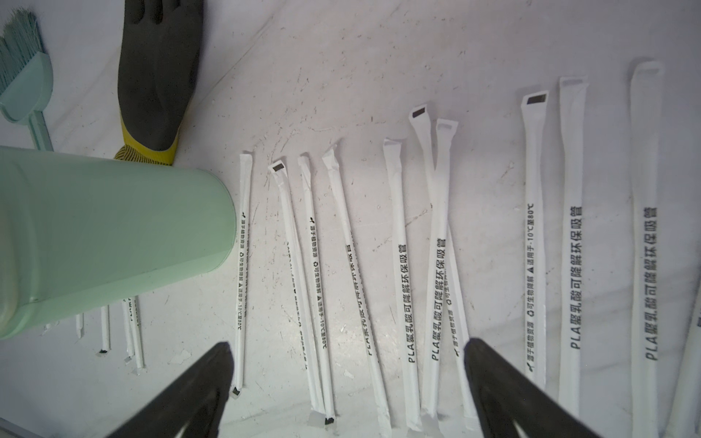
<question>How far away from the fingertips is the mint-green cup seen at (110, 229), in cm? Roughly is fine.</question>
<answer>The fingertips are 16 cm from the mint-green cup seen at (110, 229).</answer>
